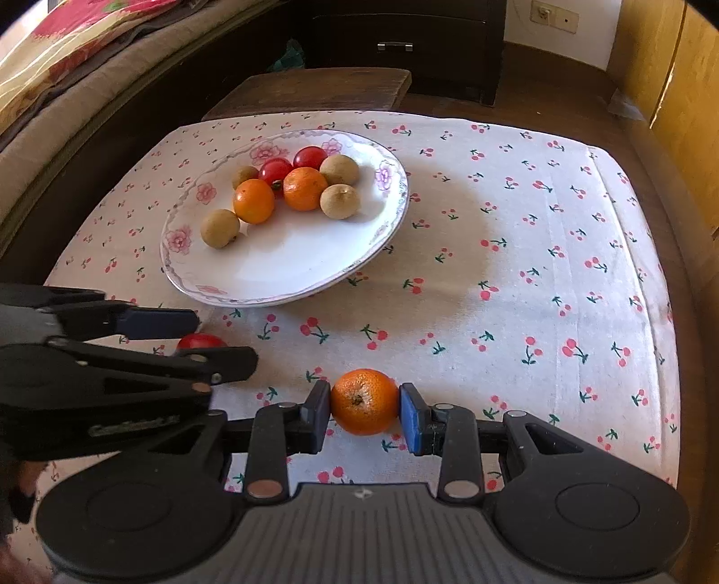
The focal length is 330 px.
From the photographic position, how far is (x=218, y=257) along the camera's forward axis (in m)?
0.233

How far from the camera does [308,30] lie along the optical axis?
66.5 cm

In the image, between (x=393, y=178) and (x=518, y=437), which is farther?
(x=393, y=178)

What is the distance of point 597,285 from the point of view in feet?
0.636

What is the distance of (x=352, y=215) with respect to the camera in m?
0.234

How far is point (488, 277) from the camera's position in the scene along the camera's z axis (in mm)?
210

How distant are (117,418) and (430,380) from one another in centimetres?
15.3

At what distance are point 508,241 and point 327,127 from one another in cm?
22.7

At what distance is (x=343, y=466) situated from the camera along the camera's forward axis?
16.4cm

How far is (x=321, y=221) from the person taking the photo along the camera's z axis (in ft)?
0.791

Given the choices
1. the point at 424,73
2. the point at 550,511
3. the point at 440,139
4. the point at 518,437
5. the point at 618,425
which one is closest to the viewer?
the point at 550,511

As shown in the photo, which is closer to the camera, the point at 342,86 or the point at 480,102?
the point at 342,86

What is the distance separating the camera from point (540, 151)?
0.891ft

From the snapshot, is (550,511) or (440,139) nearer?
(550,511)

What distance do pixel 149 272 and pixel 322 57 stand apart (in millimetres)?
847

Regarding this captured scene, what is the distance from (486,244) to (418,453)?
17.0 cm

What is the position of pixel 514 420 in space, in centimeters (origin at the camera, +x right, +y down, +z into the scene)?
(4.3, 3.1, 8.5)

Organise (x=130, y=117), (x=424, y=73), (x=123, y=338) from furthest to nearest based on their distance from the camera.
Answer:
(x=424, y=73), (x=130, y=117), (x=123, y=338)

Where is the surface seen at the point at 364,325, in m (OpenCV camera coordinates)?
(0.002, 0.008, 0.203)

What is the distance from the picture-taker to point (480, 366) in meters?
0.181

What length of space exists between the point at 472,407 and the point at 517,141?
26.7cm

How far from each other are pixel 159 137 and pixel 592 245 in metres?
0.602

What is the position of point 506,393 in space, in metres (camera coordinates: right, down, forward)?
(0.081, 0.045, 0.172)
